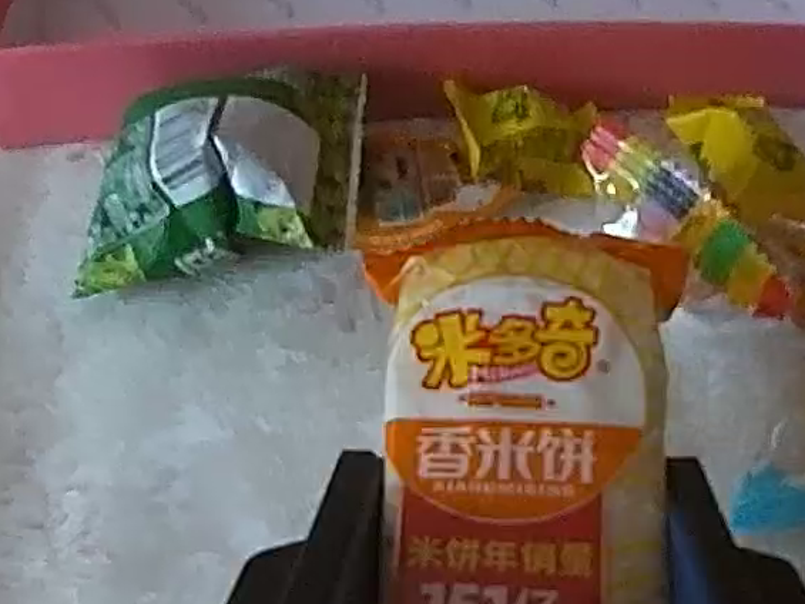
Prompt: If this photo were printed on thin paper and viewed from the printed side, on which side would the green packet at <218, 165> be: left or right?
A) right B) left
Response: B)

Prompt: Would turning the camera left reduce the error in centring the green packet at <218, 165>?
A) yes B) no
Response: A)

